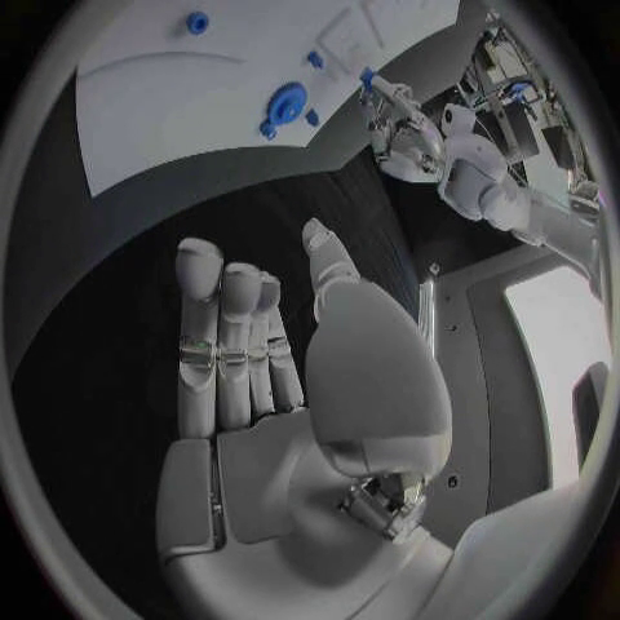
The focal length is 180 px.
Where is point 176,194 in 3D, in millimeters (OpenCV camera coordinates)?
(-197, -141, 200)

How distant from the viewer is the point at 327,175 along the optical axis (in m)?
1.16

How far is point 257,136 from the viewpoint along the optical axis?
8.46 inches

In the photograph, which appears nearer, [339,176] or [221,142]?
[221,142]

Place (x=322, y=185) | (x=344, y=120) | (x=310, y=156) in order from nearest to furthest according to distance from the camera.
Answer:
(x=344, y=120) → (x=310, y=156) → (x=322, y=185)

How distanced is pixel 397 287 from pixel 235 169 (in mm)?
1937

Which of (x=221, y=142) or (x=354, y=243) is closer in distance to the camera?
(x=221, y=142)

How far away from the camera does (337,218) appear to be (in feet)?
3.94

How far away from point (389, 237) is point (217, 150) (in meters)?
2.03

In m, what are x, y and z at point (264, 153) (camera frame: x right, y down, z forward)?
(-0.079, -0.239, 0.276)

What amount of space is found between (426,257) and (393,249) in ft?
3.21

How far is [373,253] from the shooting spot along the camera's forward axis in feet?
4.96

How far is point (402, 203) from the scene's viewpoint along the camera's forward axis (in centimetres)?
206.6

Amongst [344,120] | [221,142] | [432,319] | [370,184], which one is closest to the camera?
[221,142]

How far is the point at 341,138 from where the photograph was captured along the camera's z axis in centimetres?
41.6

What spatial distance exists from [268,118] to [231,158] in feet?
0.26

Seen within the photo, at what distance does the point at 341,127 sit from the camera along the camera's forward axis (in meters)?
0.35

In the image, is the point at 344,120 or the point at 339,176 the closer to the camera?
the point at 344,120

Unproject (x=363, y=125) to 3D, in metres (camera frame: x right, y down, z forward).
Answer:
(0.175, -0.443, 0.398)

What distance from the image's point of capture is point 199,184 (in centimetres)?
22.4

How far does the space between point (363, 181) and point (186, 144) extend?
1.85m

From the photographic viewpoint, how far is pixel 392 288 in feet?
5.58

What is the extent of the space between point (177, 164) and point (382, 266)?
1731 millimetres
